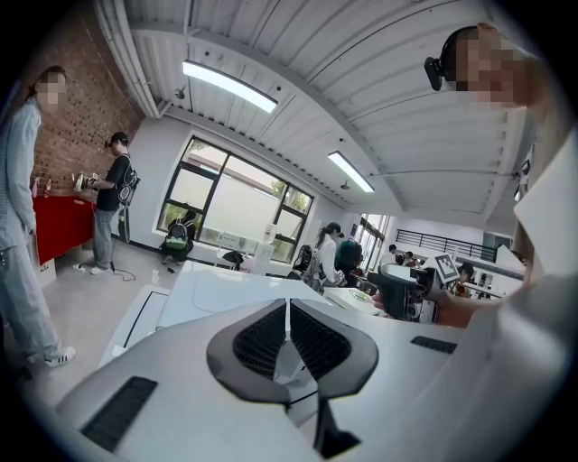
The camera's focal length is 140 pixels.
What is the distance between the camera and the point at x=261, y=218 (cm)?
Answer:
342 centimetres.
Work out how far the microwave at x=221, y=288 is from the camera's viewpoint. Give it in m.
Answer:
0.29 metres.
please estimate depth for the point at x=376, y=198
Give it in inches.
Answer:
126 inches.
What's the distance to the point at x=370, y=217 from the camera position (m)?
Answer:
5.21 metres.
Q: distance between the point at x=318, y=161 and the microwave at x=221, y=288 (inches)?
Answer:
118 inches.
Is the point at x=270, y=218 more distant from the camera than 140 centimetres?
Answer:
Yes.
